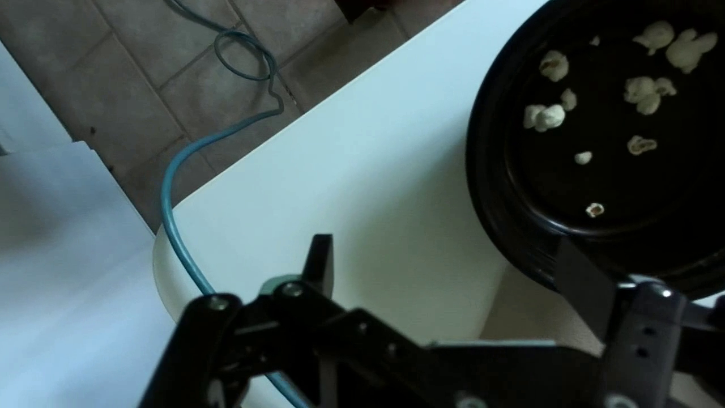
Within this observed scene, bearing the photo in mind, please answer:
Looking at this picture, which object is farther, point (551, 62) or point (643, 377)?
point (551, 62)

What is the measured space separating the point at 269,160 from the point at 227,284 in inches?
4.49

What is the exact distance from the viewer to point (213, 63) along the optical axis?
109.2 cm

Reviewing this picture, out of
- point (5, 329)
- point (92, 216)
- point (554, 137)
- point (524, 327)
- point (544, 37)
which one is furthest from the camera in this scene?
point (92, 216)

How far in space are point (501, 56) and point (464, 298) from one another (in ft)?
0.578

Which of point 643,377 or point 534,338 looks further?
point 534,338

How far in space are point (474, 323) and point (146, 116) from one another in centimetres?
117.0

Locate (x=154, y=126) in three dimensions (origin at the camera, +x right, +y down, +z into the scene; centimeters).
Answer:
(-60.4, -22.5, 118.6)

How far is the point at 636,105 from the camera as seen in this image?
0.789ft

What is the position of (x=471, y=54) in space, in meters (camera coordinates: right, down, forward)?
(0.066, -0.095, 0.261)

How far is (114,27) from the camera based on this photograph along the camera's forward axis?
112.3cm

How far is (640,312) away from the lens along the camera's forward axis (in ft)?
0.314

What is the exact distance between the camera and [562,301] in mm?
293

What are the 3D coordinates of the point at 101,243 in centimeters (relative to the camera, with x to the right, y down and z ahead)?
(-73.5, 10.7, 115.4)

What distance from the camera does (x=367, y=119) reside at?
0.931 ft

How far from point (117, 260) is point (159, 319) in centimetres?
20.8

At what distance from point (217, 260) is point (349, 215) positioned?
122 millimetres

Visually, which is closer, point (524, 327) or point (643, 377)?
point (643, 377)

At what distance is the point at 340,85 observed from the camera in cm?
102.4

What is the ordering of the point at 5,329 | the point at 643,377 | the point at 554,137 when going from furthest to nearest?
the point at 5,329
the point at 554,137
the point at 643,377

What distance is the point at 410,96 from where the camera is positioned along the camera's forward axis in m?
0.274

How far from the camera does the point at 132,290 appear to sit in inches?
46.50

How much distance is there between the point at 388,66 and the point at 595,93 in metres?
0.126
